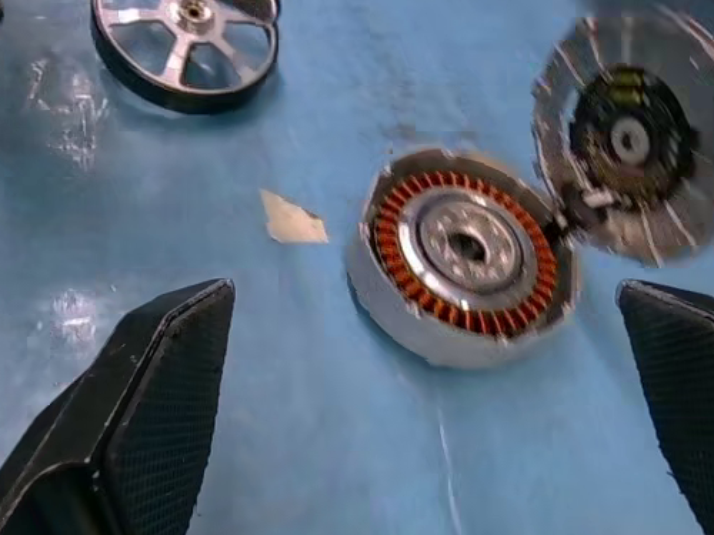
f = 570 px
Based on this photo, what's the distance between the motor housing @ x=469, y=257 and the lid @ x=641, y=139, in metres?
0.075 m.

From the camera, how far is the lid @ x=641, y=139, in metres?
0.198 m.

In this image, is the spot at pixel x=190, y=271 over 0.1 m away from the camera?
Yes.

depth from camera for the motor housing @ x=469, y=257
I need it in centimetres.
22.2 cm.

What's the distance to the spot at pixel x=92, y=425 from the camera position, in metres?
0.063 m.

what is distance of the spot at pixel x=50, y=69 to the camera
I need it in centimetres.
25.6 cm.

